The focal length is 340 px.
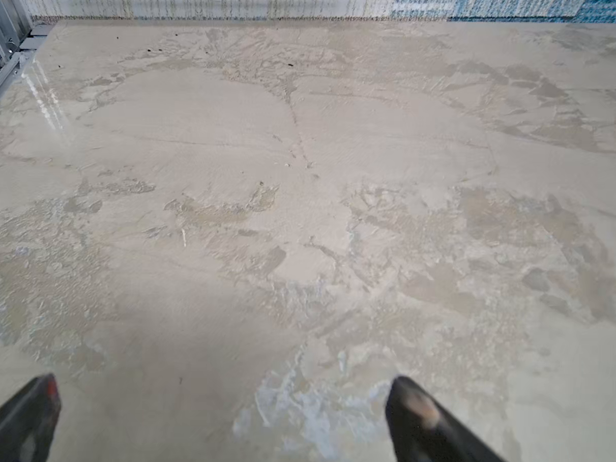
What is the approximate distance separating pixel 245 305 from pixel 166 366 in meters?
0.05

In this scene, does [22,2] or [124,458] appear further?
[22,2]

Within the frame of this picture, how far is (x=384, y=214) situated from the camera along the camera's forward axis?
23.4cm

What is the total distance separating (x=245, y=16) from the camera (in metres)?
0.36

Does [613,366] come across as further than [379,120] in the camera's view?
No

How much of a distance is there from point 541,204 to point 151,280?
0.807 ft

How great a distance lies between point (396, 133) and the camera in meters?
0.28

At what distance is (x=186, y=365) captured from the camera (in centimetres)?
16.2

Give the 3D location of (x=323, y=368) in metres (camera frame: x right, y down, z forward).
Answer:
(0.005, 0.061, 0.176)

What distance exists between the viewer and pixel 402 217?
0.23 meters

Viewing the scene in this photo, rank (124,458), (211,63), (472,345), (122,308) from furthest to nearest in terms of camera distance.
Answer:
1. (211,63)
2. (472,345)
3. (122,308)
4. (124,458)

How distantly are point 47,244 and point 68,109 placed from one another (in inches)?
5.10

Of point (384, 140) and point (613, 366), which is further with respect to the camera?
point (384, 140)

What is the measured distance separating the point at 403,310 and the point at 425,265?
0.03 m

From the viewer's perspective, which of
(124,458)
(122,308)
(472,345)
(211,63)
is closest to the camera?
(124,458)

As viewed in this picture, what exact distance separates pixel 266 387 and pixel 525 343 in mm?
129

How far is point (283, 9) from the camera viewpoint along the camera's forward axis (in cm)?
37.3

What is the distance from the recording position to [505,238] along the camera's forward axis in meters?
0.24

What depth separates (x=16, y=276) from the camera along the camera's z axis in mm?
165

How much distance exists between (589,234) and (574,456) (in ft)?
0.41

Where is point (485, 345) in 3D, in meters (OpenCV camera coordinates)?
(0.082, 0.051, 0.199)

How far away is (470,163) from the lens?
0.27m

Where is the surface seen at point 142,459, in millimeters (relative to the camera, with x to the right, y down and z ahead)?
(-70, 90, 139)
